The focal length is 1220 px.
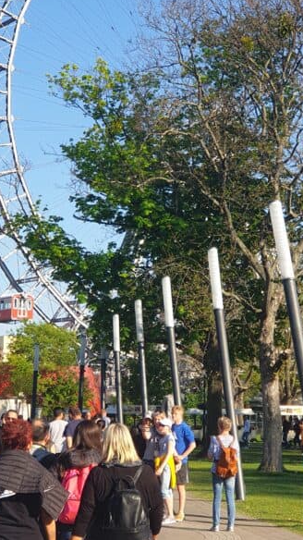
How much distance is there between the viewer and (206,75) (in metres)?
35.4

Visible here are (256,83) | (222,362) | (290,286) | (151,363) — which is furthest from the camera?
(151,363)

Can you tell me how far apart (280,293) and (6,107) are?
92.9 ft

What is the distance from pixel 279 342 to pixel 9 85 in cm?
2307

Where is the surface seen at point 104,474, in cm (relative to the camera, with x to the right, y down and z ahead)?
(-32, 142, 855)

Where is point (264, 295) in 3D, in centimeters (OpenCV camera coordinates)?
(343, 77, 3696)

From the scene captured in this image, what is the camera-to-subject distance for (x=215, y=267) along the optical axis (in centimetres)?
2354

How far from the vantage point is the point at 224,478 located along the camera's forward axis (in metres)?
18.6

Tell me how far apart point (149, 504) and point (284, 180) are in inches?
1065

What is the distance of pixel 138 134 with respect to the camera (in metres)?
39.6

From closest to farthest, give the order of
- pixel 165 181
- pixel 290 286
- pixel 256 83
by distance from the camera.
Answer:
pixel 290 286 → pixel 256 83 → pixel 165 181

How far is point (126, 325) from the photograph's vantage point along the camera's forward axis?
43.6 m

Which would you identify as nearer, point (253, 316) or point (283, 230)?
point (283, 230)

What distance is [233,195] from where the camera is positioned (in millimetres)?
35118

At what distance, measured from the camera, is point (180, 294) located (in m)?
37.1

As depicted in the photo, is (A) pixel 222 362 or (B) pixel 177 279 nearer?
(A) pixel 222 362

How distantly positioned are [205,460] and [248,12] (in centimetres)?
2261

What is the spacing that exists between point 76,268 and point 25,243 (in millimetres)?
2866

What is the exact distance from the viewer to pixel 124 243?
43654 millimetres

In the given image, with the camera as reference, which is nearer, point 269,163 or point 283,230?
point 283,230

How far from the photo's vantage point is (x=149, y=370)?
187 ft

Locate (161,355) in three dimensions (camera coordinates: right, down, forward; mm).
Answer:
(452, 3956, 56664)

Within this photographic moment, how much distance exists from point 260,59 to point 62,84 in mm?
12438
